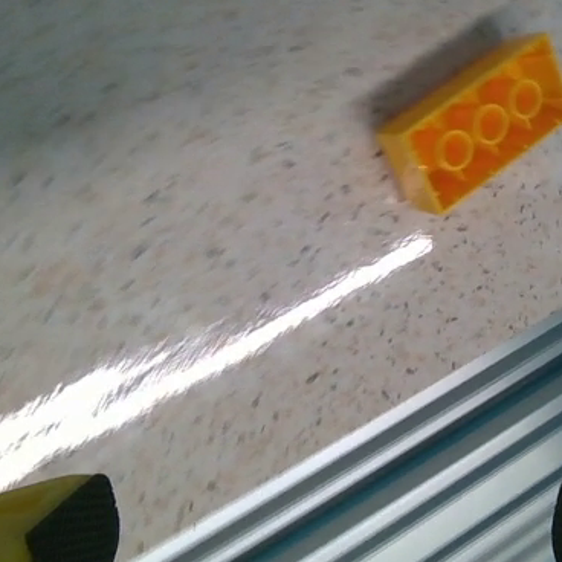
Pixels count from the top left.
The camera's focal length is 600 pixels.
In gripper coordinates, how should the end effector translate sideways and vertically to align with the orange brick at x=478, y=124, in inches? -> Right 1.8 in, then up 1.3 in.
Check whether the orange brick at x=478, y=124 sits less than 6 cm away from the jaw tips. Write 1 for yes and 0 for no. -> 0
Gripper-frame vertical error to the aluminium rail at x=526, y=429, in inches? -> Down 4.3 in.
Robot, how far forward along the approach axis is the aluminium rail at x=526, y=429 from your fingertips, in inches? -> 5.9 in.
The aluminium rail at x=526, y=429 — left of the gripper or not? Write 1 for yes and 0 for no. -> 0
